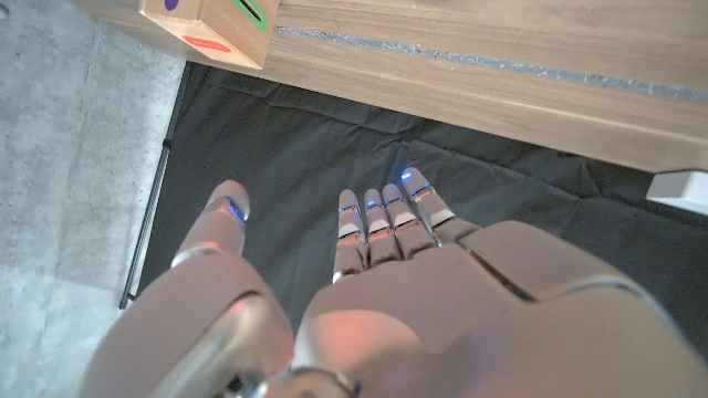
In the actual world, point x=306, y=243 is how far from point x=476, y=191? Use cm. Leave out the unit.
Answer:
46.0
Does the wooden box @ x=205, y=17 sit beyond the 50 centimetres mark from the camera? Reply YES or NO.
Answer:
NO
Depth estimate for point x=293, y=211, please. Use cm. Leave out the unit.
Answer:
71.5
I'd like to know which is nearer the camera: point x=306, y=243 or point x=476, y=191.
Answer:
point x=476, y=191
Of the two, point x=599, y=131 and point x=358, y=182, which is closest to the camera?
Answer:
point x=599, y=131
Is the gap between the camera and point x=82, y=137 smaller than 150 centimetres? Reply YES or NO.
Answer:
YES
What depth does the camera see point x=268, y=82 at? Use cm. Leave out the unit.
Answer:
71.3
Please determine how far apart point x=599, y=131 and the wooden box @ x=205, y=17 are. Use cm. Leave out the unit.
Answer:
54.5
